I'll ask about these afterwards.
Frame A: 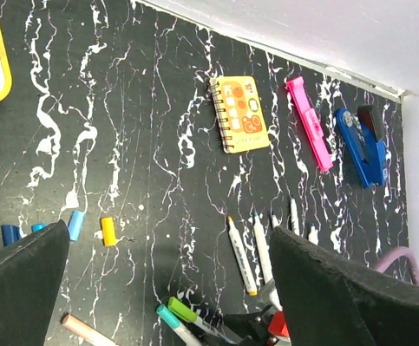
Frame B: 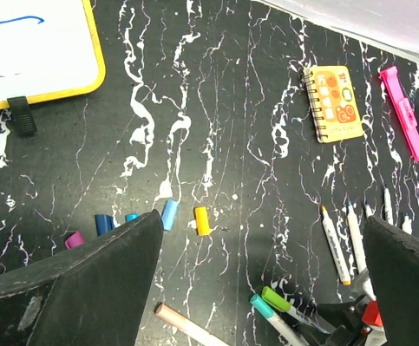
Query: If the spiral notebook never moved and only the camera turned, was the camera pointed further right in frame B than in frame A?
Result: no
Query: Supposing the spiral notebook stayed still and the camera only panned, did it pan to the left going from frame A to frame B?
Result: yes
